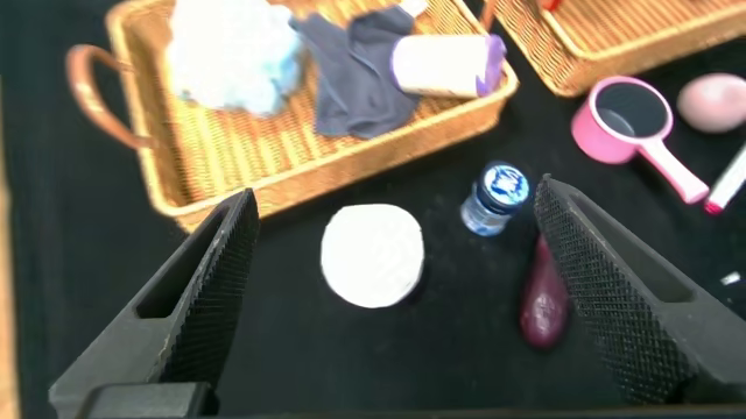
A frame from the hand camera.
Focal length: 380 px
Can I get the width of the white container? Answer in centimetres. Around 11 cm.
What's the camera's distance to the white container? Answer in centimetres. Around 38 cm.
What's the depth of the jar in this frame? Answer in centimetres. Around 34 cm.
